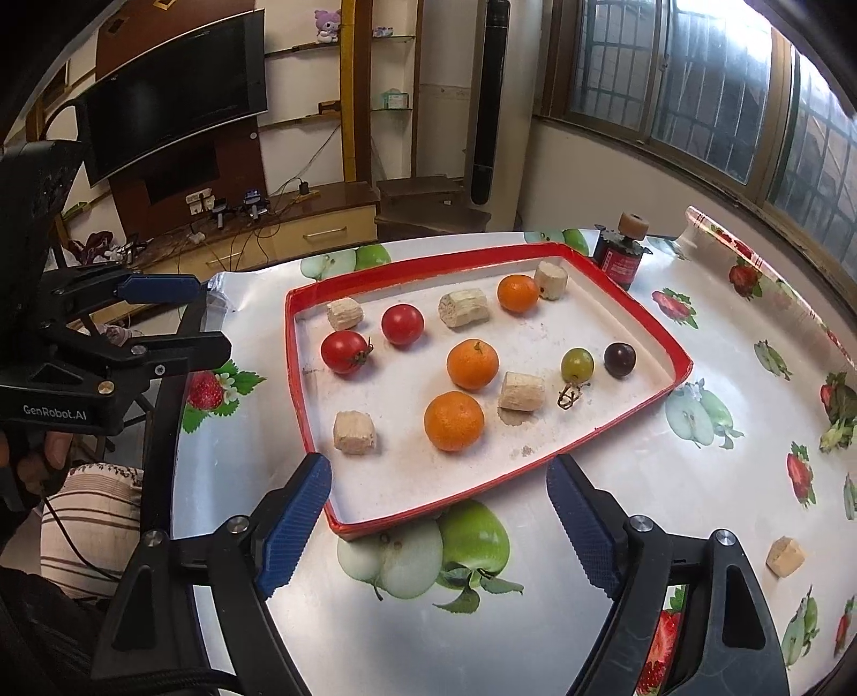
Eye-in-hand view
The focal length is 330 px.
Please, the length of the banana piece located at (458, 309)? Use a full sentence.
The physical length of the banana piece located at (458, 309) comes to roughly 41 mm.
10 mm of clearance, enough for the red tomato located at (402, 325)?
no
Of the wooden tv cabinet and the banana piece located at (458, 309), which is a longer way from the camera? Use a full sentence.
As for the wooden tv cabinet and the banana piece located at (458, 309), the farther away is the wooden tv cabinet.
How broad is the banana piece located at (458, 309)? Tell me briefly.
The banana piece located at (458, 309) is roughly 28 mm across.
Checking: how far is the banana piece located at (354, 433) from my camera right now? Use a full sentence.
The picture puts the banana piece located at (354, 433) at a depth of 179 mm.
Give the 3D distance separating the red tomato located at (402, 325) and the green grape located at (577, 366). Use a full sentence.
The red tomato located at (402, 325) and the green grape located at (577, 366) sit about 131 mm from each other.
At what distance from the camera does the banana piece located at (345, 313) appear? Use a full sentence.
The camera depth at the banana piece located at (345, 313) is 248 mm.
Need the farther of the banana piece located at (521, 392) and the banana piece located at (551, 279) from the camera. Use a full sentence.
Between the banana piece located at (521, 392) and the banana piece located at (551, 279), the greater distance from the camera belongs to the banana piece located at (551, 279).
